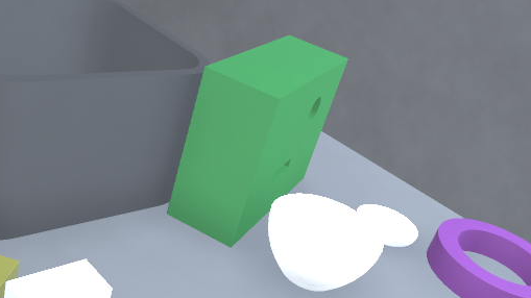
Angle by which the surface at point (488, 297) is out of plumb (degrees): 0°
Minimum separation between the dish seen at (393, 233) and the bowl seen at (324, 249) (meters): 0.052 m
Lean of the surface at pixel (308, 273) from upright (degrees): 24°
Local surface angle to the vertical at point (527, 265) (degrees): 0°
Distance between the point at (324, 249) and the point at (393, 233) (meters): 0.096 m
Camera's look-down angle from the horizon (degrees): 24°
